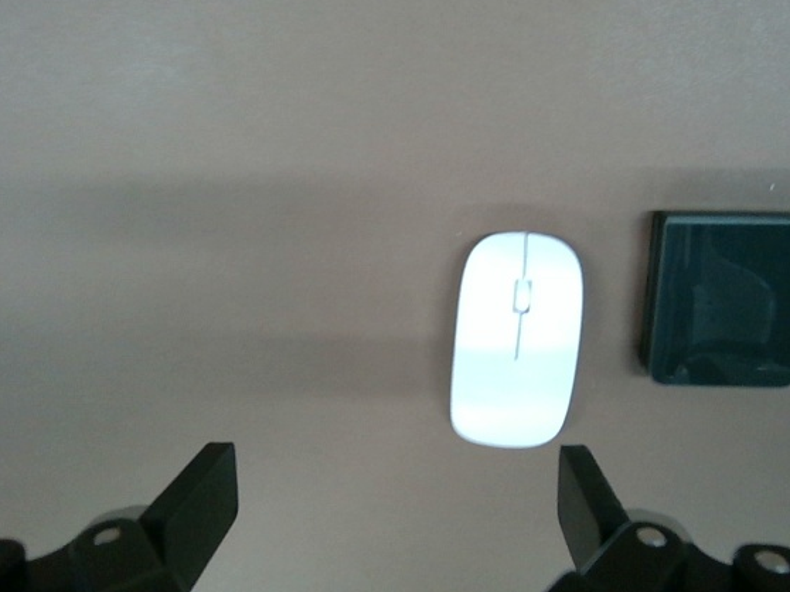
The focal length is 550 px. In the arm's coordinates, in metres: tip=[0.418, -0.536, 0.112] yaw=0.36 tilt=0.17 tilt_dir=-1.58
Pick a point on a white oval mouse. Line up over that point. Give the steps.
White oval mouse: pixel (518, 339)
Where the gripper would land: (425, 334)
Offset right in the image ≈ 0.044 m
Offset up in the image ≈ 0.007 m
Image right, in the arm's axes = (cos(yaw), sin(yaw)) = (cos(0.36), sin(0.36)) = (0.936, 0.352)
Image up, in the arm's axes = (-sin(yaw), cos(yaw)) = (-0.352, 0.936)
Move = offset right · image right + offset up · image up = 0.044 · (0.936, 0.352) + 0.007 · (-0.352, 0.936) = (0.039, 0.022) m
Target = tip + move = (0.418, -0.536) + (0.039, 0.022) = (0.457, -0.514) m
Length of the move = √(0.039² + 0.022²) = 0.045 m
Lined up to begin with (within 0.02 m)? 0.045 ≥ 0.02, so no
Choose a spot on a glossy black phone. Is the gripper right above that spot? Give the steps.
Glossy black phone: pixel (735, 296)
Where the gripper would land: (425, 334)
Offset right in the image ≈ 0.143 m
Offset up in the image ≈ 0.025 m
Image right, in the arm's axes = (cos(yaw), sin(yaw)) = (cos(0.36), sin(0.36)) = (0.936, 0.352)
Image up, in the arm's axes = (-sin(yaw), cos(yaw)) = (-0.352, 0.936)
Move = offset right · image right + offset up · image up = 0.143 · (0.936, 0.352) + 0.025 · (-0.352, 0.936) = (0.125, 0.074) m
Target = tip + move = (0.418, -0.536) + (0.125, 0.074) = (0.543, -0.462) m
Length of the move = √(0.125² + 0.074²) = 0.145 m
Lined up (within 0.02 m)? 0.145 ≥ 0.02, so no
